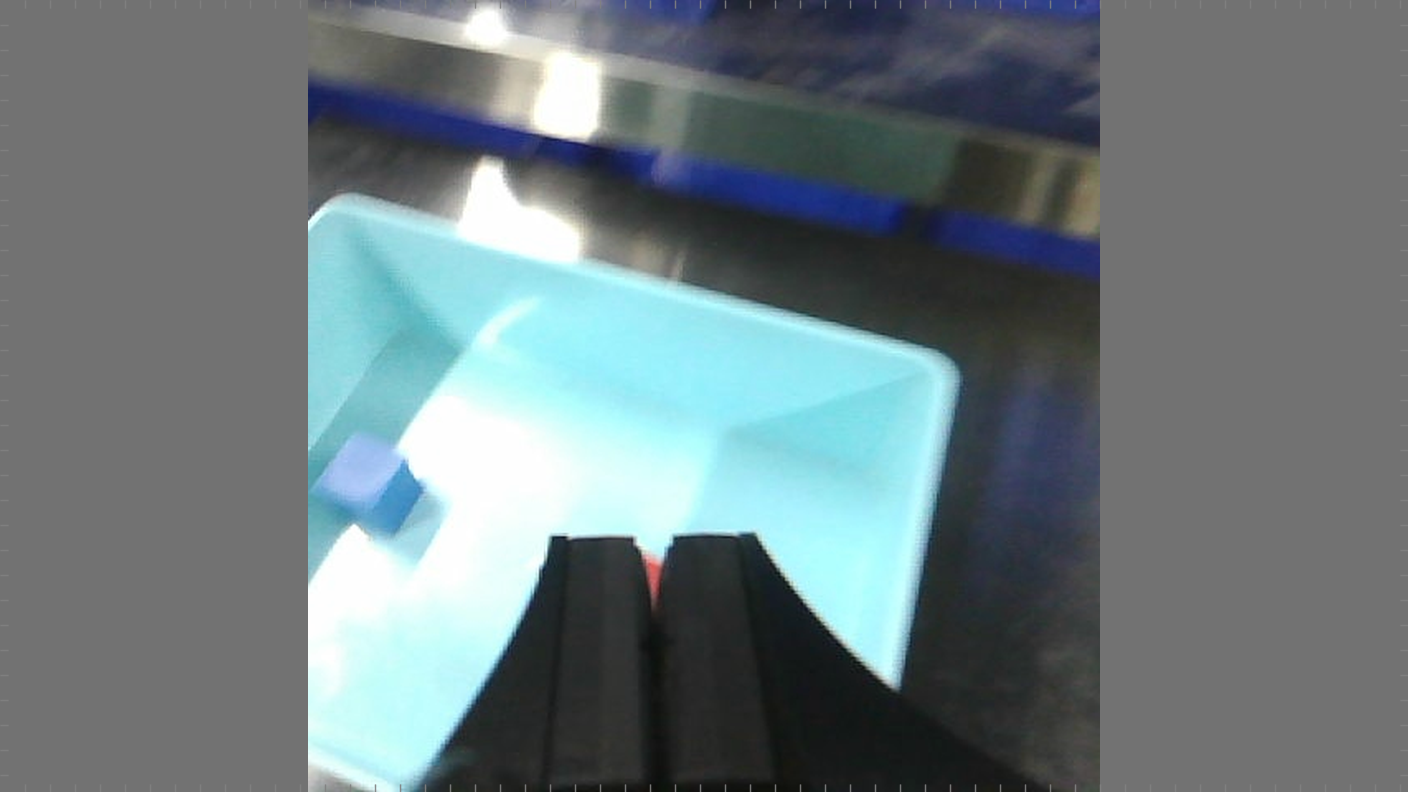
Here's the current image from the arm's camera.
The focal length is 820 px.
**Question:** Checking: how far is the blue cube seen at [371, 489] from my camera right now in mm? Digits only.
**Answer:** 389

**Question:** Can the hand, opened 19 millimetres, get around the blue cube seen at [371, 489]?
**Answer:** nope

